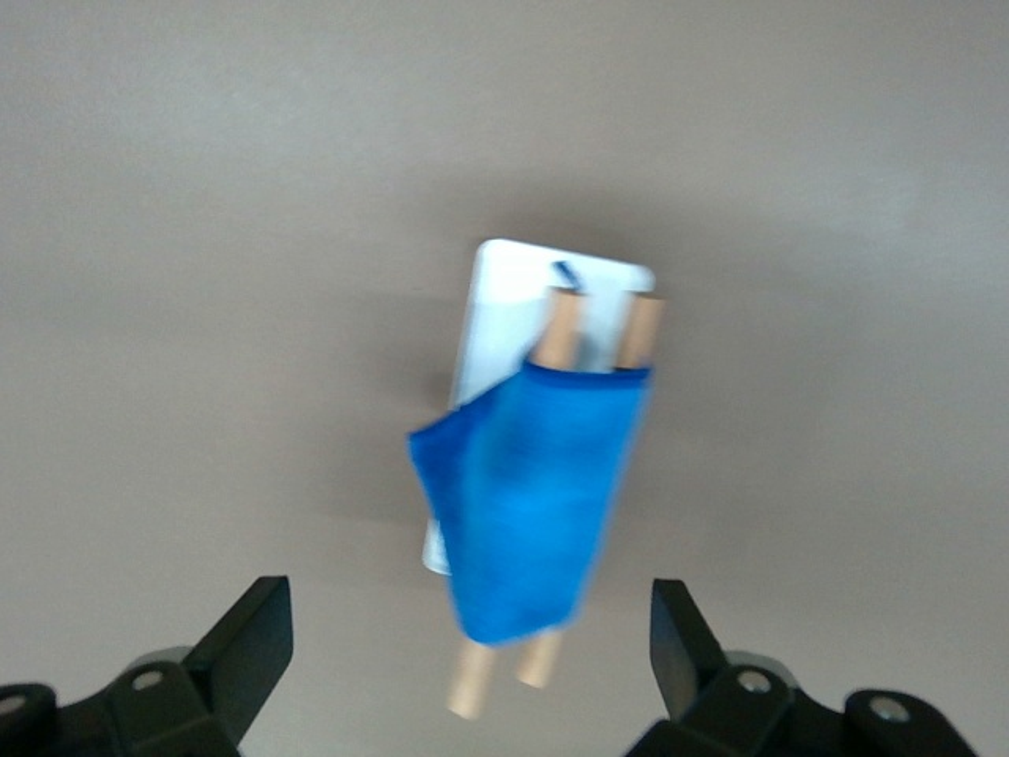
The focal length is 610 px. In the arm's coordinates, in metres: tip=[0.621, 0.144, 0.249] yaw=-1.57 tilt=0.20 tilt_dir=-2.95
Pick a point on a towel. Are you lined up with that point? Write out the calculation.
Towel: pixel (521, 469)
Spot straight below the gripper: (476, 408)
Error right in the picture ~ 0.021 m
Error up in the picture ~ -0.014 m
Picture right, in the arm's axes = (cos(yaw), sin(yaw)) = (cos(-1.57), sin(-1.57)) = (0.001, -1.000)
Picture up, in the arm's axes = (-sin(yaw), cos(yaw)) = (1.000, 0.001)
Move = error right * picture right + error up * picture up = 0.021 * (0.001, -1.000) + (-0.014) * (1.000, 0.001) = (-0.014, -0.021) m
New position = tip + move = (0.621, 0.144) + (-0.014, -0.021) = (0.607, 0.123) m
Length of the move = sqrt((-0.014)**2 + (-0.021)**2) = 0.025 m
Lined up (within 0.02 m)? 0.025 >= 0.02, so no
